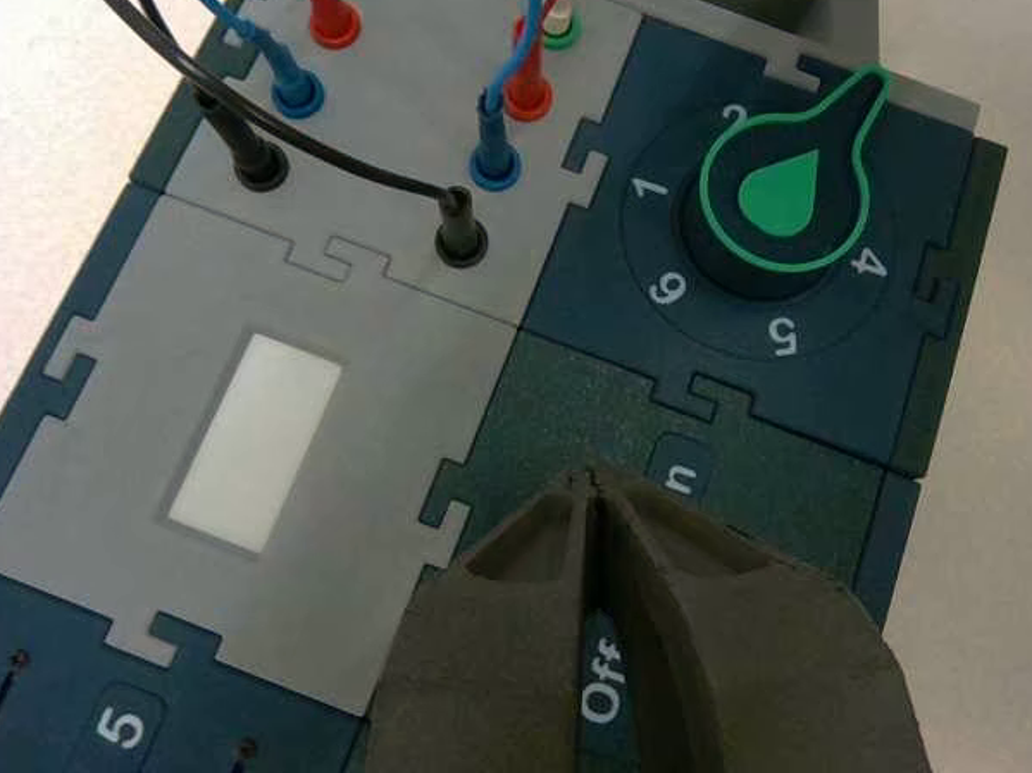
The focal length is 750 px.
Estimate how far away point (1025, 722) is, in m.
0.26
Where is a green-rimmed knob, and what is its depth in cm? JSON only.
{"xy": [774, 222], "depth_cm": 17.8}
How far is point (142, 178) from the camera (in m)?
0.19
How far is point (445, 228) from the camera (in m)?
0.18
